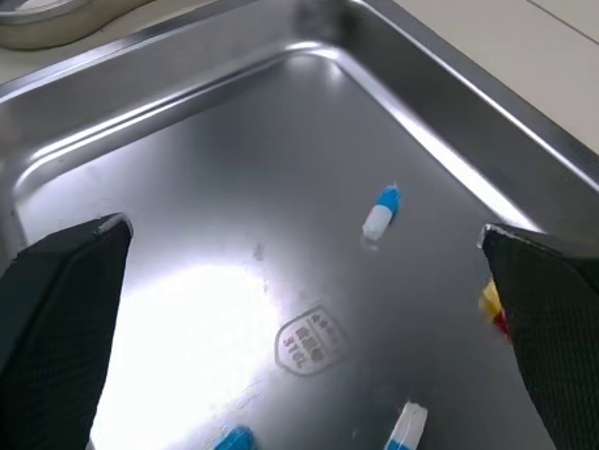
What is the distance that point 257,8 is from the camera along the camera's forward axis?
24.0 cm

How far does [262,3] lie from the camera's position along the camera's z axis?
0.241 meters

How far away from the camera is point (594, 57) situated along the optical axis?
0.257 metres

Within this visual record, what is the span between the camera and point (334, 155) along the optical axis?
222 mm

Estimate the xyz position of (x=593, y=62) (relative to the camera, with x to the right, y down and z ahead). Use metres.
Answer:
(0.145, -0.081, 0.255)

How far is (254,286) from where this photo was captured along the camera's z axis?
0.612ft

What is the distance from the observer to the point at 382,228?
0.653 feet

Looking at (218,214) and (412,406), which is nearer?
(412,406)

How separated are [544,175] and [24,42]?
0.872ft

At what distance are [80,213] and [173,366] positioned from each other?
0.265 ft

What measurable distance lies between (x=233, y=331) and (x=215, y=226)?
45 mm

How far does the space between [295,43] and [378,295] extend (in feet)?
0.451

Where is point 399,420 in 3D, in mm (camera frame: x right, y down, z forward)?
(30, 59, 160)

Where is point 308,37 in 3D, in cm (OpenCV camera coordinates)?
(0.4, -9.4, 25.3)

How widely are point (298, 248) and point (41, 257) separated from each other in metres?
0.131

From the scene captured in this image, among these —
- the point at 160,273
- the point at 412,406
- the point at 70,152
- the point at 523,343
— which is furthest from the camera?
the point at 70,152

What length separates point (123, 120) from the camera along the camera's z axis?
232 millimetres

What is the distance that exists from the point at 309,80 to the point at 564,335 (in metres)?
0.197

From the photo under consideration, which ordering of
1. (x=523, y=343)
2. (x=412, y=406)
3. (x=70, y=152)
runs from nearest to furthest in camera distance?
(x=523, y=343) < (x=412, y=406) < (x=70, y=152)

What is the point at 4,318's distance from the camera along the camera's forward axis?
6.0 centimetres

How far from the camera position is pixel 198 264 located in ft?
0.628

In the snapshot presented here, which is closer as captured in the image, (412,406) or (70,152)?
(412,406)

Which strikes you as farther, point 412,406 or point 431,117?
point 431,117
